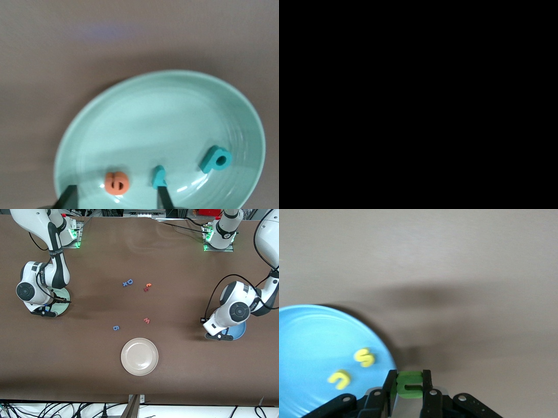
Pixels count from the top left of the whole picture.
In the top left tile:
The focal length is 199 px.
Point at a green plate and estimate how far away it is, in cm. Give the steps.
Location: (161, 117)
Edges: (55, 189), (260, 122)
Apparent size = sqrt((260 - 55)^2 + (189 - 122)^2) = 216 px
True size: about 18.9 cm
Depth = focal length * true size / apparent size = 199 * 18.9 / 216 = 17.4 cm
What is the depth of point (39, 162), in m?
0.192
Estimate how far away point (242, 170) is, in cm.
20.6
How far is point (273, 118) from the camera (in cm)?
20.6
